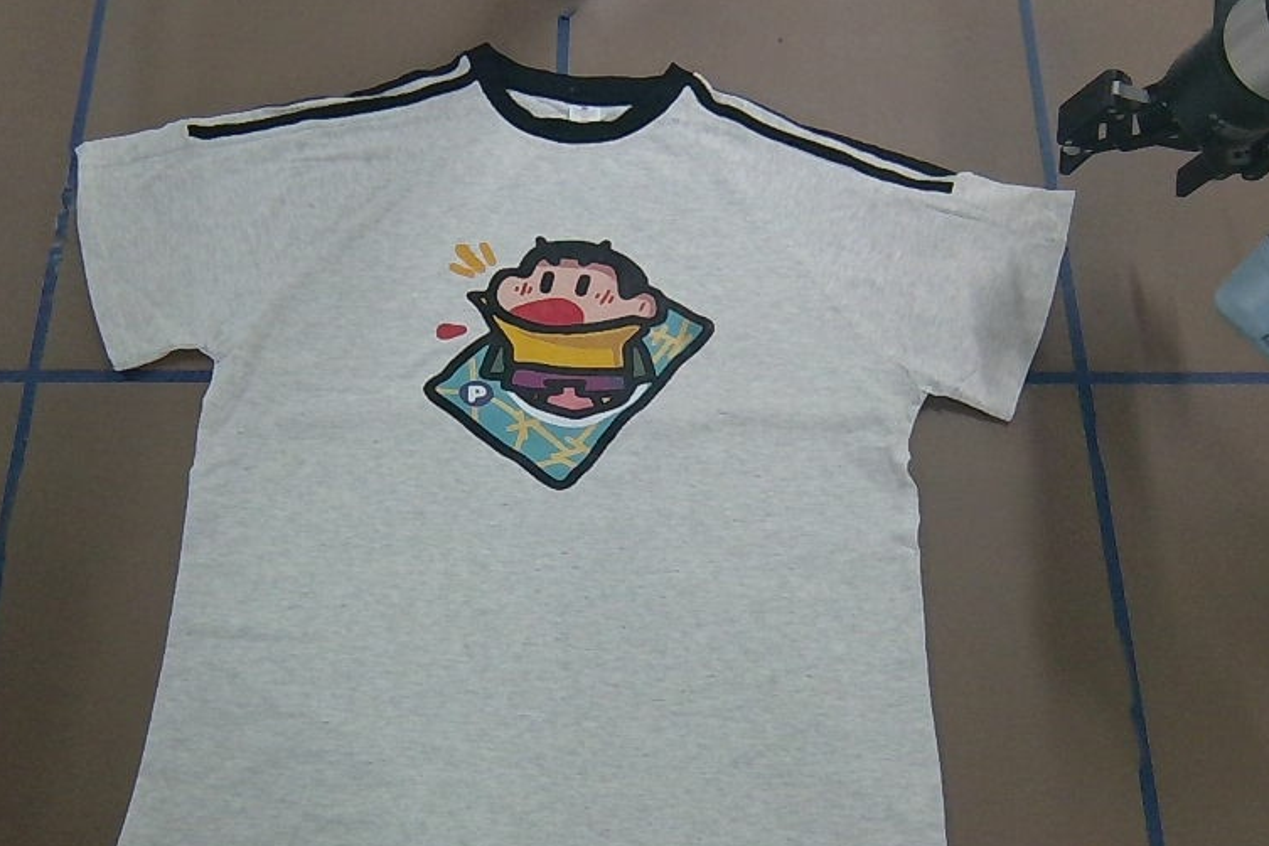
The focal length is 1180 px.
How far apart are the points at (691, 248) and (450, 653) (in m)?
0.374
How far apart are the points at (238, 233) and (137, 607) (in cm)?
31.2
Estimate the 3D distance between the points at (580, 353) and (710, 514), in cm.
16.3
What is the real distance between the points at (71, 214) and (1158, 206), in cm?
87.7
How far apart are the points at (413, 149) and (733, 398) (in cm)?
34.2
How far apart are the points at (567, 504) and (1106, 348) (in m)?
0.435
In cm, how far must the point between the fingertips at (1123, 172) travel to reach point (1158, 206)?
10.8
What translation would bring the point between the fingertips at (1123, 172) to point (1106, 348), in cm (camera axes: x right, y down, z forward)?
0.2, 12.5, 3.4
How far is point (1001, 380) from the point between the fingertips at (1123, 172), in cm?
17.4
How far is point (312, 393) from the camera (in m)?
0.890
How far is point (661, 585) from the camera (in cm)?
83.7
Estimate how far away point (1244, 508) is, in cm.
86.4
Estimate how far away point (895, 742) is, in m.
0.801
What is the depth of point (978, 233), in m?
0.943
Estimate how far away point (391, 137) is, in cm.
97.2
